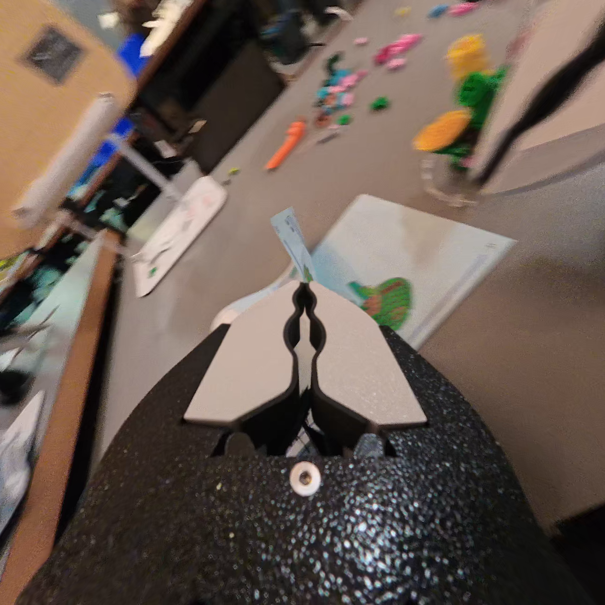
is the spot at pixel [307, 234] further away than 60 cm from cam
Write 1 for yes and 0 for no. 0
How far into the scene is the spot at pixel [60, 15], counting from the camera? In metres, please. Around 0.33 m.
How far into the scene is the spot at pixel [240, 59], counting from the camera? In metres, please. About 0.50 m from the camera.
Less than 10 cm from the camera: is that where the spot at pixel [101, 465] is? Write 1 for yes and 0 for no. 1
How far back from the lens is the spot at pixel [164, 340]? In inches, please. Roughly 13 in from the viewpoint.
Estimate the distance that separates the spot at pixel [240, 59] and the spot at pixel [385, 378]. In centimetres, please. Around 67 cm.
